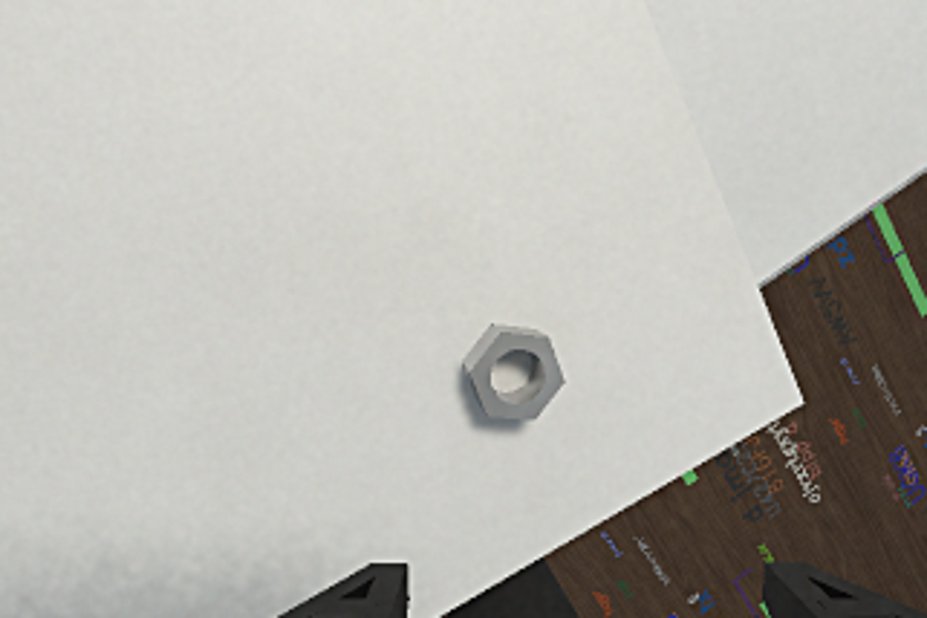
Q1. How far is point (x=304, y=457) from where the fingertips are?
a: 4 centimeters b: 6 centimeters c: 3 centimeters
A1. b

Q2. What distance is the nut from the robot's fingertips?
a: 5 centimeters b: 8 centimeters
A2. a

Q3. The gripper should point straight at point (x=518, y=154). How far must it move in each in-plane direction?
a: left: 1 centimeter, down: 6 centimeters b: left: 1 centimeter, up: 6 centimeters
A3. b

